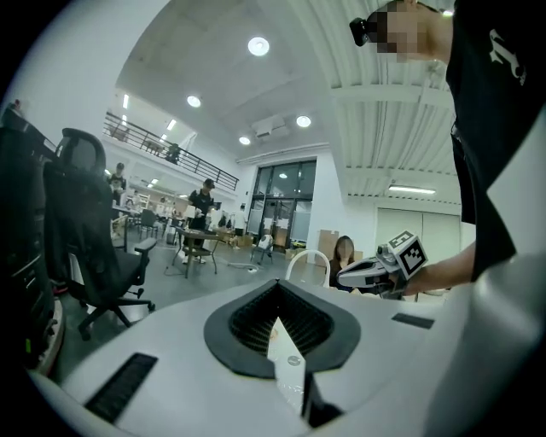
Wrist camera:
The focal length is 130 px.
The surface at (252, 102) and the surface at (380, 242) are 6.73 m apart.
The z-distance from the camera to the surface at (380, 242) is 3.50 m.
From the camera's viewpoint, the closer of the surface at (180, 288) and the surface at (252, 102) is the surface at (180, 288).
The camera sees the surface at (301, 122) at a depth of 4.03 m.
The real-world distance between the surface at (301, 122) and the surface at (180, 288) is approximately 5.54 m.
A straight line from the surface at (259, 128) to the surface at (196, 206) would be 4.52 m long.
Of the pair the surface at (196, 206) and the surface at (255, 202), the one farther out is the surface at (255, 202).
